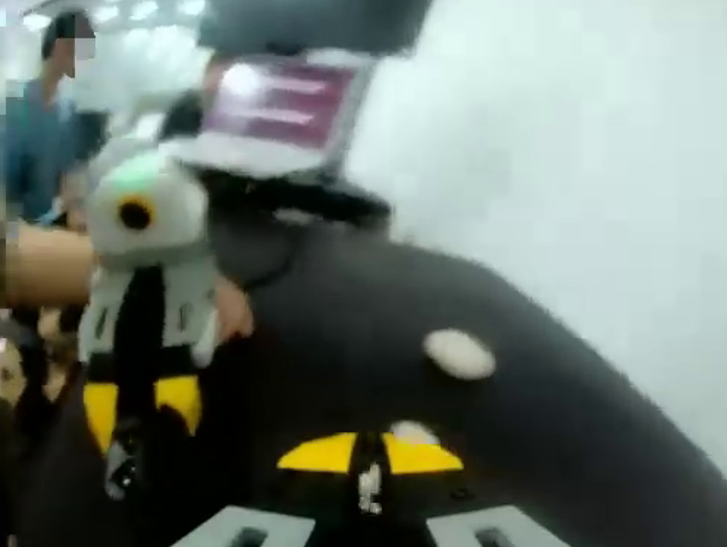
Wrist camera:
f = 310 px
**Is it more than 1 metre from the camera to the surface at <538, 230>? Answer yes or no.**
No

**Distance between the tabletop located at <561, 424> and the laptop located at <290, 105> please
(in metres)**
Best guess: 0.752 metres.

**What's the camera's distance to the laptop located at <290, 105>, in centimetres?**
It's 62.6 centimetres away.

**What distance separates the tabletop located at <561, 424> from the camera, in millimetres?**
I'd say 224 millimetres.

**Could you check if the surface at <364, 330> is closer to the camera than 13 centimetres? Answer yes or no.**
No

